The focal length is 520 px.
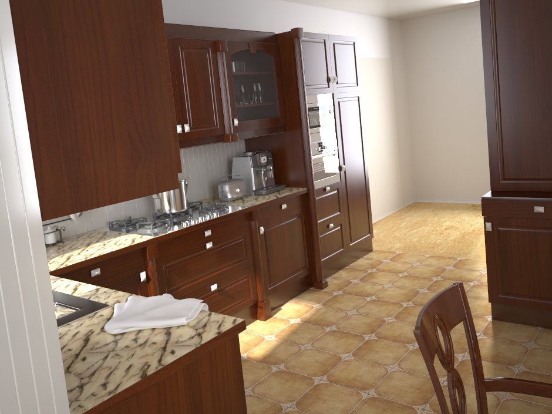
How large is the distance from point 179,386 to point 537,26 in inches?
108

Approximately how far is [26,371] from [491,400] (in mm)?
2199

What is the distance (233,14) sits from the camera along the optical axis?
419cm

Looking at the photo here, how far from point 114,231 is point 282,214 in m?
1.25

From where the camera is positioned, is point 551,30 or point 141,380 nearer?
point 141,380

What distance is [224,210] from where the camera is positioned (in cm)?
345

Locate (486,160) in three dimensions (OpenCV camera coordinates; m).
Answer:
(2.65, -0.58, 6.52)

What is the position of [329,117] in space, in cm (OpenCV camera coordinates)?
(46, -76, 435)

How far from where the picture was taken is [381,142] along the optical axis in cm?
637

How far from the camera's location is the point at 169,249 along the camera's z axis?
3.01 meters

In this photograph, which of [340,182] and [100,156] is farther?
[340,182]

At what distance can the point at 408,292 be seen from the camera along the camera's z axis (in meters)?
3.93

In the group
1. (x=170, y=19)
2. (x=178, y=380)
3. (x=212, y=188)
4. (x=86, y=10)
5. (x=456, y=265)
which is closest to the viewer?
(x=86, y=10)

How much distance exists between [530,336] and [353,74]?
8.54 feet

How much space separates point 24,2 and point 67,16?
0.33ft

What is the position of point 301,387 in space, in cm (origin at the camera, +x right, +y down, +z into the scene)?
(13, 93, 278)

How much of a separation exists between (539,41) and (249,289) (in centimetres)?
236

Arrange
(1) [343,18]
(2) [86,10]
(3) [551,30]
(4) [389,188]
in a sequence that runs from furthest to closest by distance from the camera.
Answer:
(4) [389,188] > (1) [343,18] > (3) [551,30] > (2) [86,10]

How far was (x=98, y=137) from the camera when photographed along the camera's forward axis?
1.22m

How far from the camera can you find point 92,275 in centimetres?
261

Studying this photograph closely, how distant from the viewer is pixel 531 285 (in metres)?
3.09

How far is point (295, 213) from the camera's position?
398 cm

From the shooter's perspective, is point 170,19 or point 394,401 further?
point 170,19
